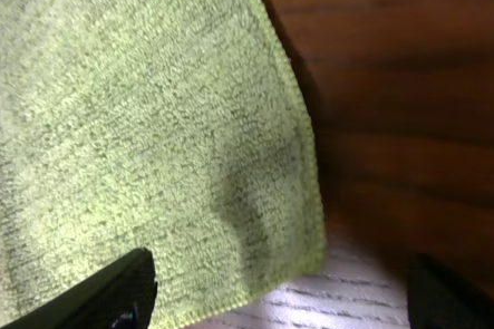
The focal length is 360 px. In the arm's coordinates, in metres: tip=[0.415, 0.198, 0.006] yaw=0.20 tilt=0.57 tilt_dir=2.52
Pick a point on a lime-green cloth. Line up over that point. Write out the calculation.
Lime-green cloth: pixel (119, 128)
Spot straight below the gripper: (299, 265)
Gap right in the image ≈ -0.072 m
Gap up in the image ≈ 0.041 m
Image right, in the arm's axes = (cos(yaw), sin(yaw)) = (cos(0.20), sin(0.20)) = (0.980, 0.199)
Image up, in the arm's axes = (-sin(yaw), cos(yaw)) = (-0.199, 0.980)
Move = gap right × image right + gap up × image up = -0.072 × (0.980, 0.199) + 0.041 × (-0.199, 0.980) = (-0.079, 0.026) m
Goal = tip + move = (0.415, 0.198) + (-0.079, 0.026) = (0.336, 0.224) m
Length of the move = √((-0.079)² + 0.026²) = 0.083 m
Lined up already (within 0.02 m)? 0.083 ≥ 0.02, so no
